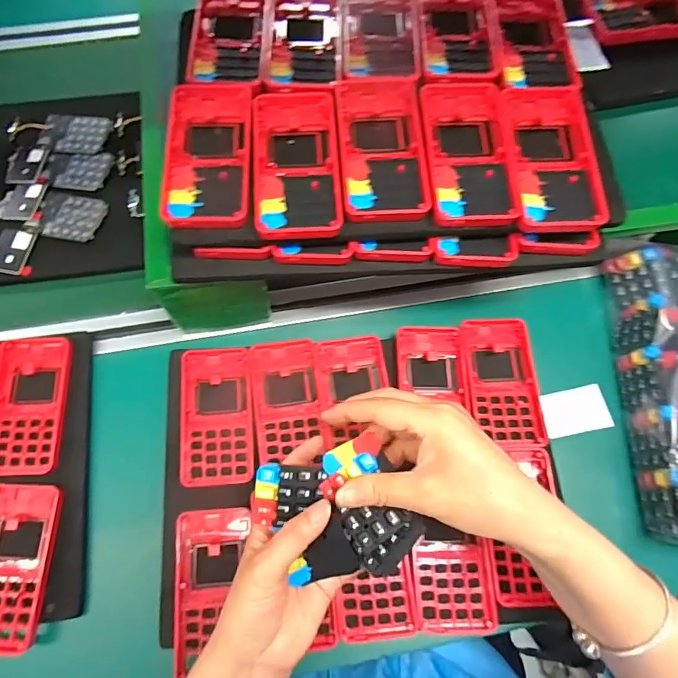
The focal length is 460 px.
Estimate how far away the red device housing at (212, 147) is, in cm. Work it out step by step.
Edge pixels: (208, 83), (203, 229)
Actual size ≈ 11.2 cm
Apparent size = √((208 − 203)² + (229 − 83)²) = 146 px
Distance = focal length × actual size ÷ apparent size = 460 × 11.2 ÷ 146 = 35.3 cm
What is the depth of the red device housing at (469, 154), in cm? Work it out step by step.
Edge pixels: (460, 82), (477, 227)
Actual size ≈ 11.1 cm
Apparent size = √((477 − 460)² + (227 − 82)²) = 146 px
Distance = focal length × actual size ÷ apparent size = 460 × 11.1 ÷ 146 = 35.0 cm
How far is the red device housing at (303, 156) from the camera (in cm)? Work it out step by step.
Edge pixels: (292, 91), (299, 240)
Actual size ≈ 11.4 cm
Apparent size = √((299 − 292)² + (240 − 91)²) = 149 px
Distance = focal length × actual size ÷ apparent size = 460 × 11.4 ÷ 149 = 35.2 cm
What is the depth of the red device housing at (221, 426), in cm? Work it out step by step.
Edge pixels: (216, 349), (216, 486)
Actual size ≈ 12.2 cm
Apparent size = 486 − 349 = 137 px
Distance = focal length × actual size ÷ apparent size = 460 × 12.2 ÷ 137 = 41.0 cm
